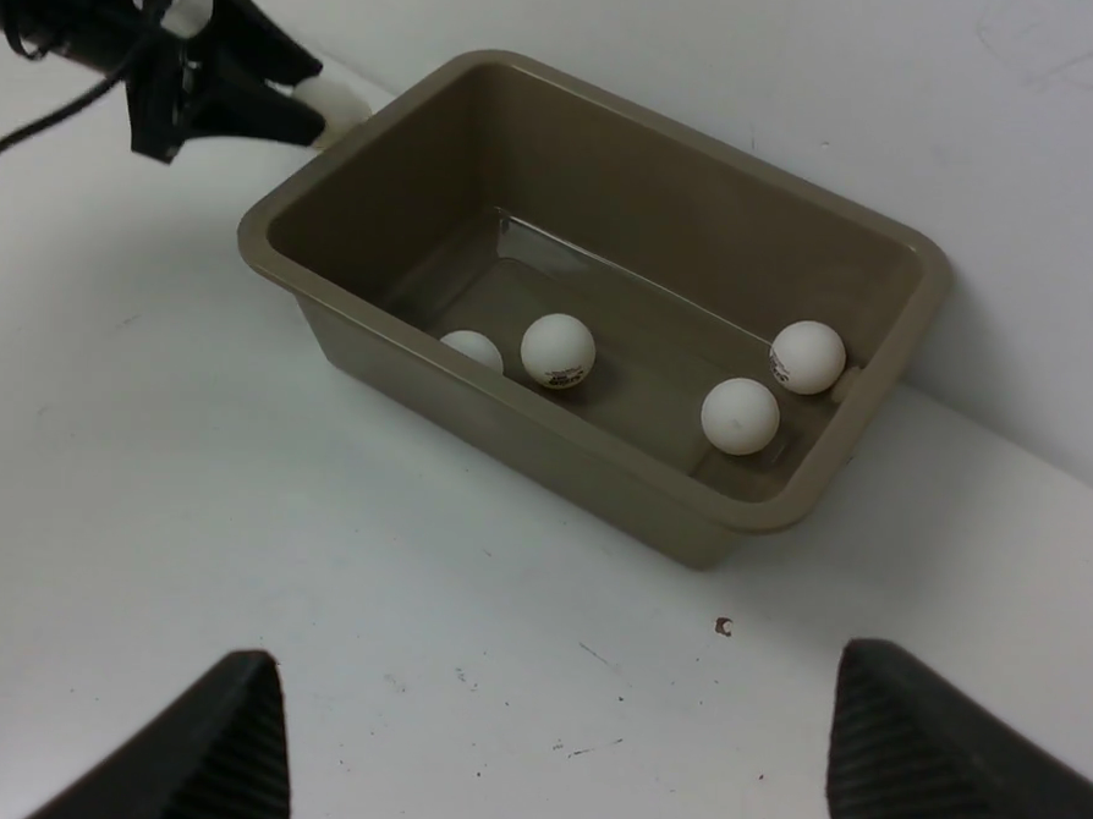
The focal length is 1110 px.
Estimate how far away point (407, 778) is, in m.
0.468
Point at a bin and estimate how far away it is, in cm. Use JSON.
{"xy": [504, 428], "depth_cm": 53.1}
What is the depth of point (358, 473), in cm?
57.1
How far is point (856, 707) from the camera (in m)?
0.110
